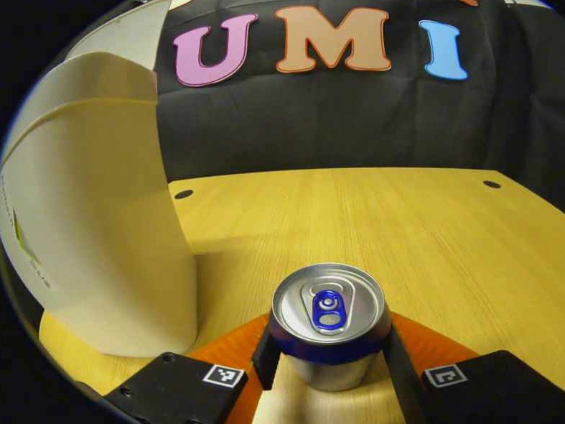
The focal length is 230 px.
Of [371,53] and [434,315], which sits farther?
[371,53]

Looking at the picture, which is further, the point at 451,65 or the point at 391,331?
the point at 451,65

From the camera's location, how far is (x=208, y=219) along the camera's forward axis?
1.419ft

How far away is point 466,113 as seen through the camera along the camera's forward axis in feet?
1.554

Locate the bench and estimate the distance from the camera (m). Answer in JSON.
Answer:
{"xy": [449, 243], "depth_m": 0.257}

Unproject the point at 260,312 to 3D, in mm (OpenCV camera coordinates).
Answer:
(-28, 118, 219)

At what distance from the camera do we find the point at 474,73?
38.3 centimetres

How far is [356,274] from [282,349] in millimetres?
62

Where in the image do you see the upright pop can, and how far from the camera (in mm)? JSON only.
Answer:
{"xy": [329, 323], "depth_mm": 92}

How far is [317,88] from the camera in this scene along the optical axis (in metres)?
0.571

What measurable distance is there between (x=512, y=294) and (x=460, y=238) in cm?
13.5

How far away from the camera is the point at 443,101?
48.6 cm

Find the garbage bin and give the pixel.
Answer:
(90, 229)

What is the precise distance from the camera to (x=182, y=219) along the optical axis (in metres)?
0.447

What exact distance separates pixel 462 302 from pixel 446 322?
0.037 meters

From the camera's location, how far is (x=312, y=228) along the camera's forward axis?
35.8cm

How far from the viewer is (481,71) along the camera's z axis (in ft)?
1.199

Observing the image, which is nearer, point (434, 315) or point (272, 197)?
point (434, 315)

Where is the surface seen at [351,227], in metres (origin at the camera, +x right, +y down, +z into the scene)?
(0.107, 0.028, 0.343)

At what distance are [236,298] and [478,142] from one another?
83.0 centimetres
